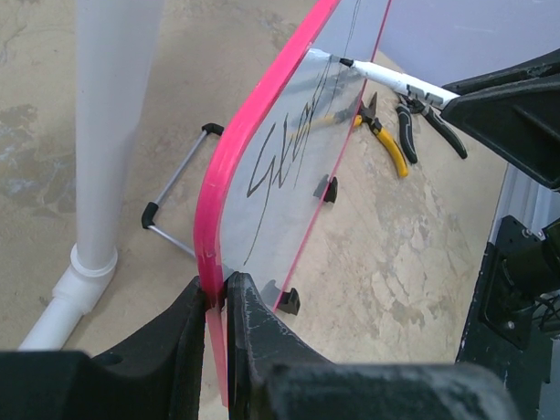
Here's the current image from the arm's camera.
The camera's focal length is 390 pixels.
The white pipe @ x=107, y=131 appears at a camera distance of 6.3 inches.
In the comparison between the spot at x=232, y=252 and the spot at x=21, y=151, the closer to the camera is the spot at x=232, y=252.
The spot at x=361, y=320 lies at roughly 17.0 inches from the camera.
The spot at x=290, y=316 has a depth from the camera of 15.5 inches.
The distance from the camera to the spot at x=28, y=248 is 12.1 inches.
